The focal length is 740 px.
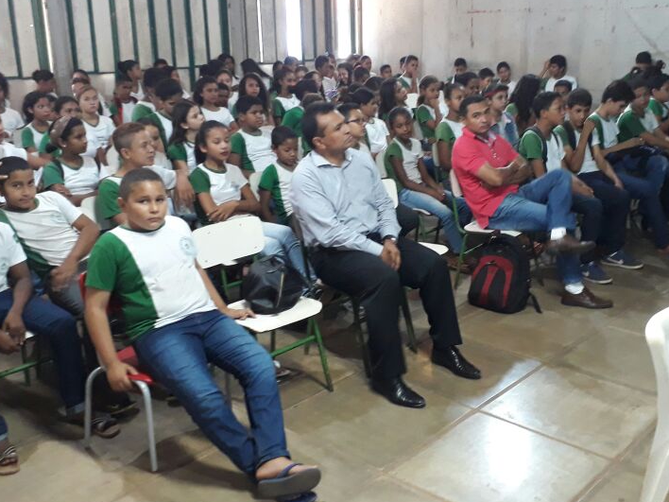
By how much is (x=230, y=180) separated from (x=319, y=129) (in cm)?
101

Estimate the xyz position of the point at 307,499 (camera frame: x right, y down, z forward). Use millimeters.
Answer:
(-88, 839, 2541)

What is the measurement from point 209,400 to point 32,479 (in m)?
0.77

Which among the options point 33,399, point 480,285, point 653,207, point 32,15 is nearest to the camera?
point 33,399

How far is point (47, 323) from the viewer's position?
3.00 m

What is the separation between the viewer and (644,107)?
17.6 feet

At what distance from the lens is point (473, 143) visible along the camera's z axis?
4124 millimetres

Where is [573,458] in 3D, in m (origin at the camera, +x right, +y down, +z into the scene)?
(0.90, 0.78, 2.76)

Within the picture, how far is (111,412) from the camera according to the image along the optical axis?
317 cm

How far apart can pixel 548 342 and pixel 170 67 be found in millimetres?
5637

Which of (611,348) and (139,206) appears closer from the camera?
(139,206)

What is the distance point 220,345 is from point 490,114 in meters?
2.21

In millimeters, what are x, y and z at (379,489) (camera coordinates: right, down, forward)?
(159, 835, 2618)

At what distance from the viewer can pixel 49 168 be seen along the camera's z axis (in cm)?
402

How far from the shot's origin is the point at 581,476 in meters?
2.64

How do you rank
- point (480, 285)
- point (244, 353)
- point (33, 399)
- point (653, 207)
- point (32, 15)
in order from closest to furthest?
1. point (244, 353)
2. point (33, 399)
3. point (480, 285)
4. point (653, 207)
5. point (32, 15)

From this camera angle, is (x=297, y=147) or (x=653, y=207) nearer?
(x=297, y=147)

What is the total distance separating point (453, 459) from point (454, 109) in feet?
10.1

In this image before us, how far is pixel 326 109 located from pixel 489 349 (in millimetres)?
1444

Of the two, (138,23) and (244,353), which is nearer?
(244,353)

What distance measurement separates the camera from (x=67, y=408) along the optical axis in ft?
10.2

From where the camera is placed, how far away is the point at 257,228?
3477 millimetres

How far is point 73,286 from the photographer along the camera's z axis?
337 centimetres
